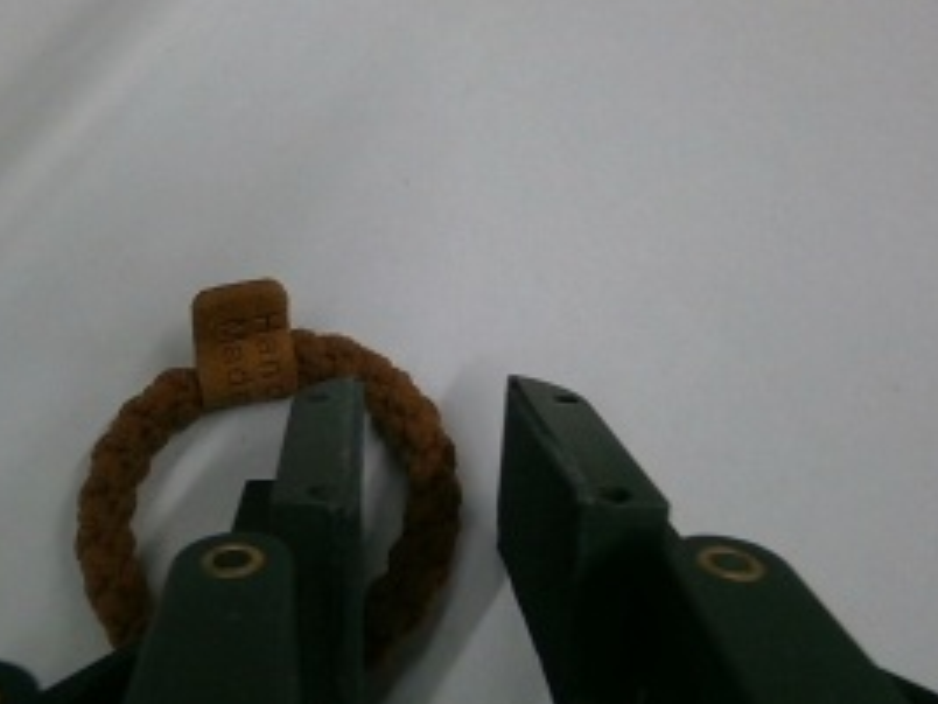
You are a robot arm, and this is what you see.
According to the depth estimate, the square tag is one hundred fourteen millimetres from the camera.
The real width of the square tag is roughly fifteen millimetres.
